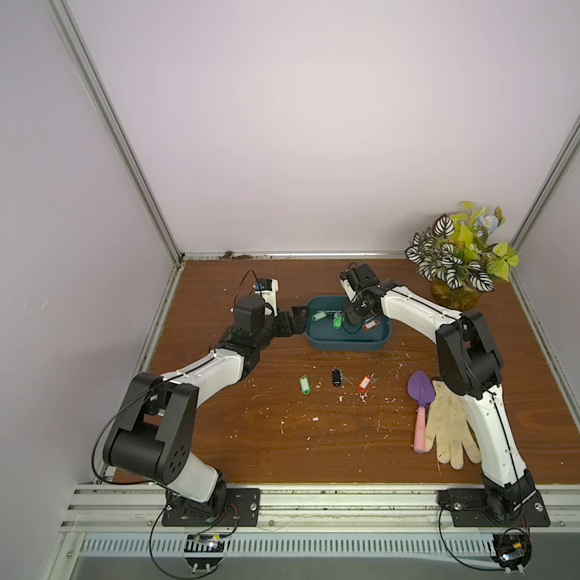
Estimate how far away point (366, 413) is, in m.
0.891
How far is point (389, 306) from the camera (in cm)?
74.6
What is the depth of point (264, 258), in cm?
128.2
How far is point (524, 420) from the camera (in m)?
0.875
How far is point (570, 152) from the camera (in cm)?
93.5
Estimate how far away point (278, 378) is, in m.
0.954
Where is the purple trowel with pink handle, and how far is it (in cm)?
(422, 387), 90.6 cm
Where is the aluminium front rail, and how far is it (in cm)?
(285, 509), 76.9 cm
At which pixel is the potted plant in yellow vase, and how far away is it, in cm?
(456, 254), 90.5 cm
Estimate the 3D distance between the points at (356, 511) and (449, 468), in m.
0.230
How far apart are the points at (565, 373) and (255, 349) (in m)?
0.891
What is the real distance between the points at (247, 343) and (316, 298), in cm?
34.4
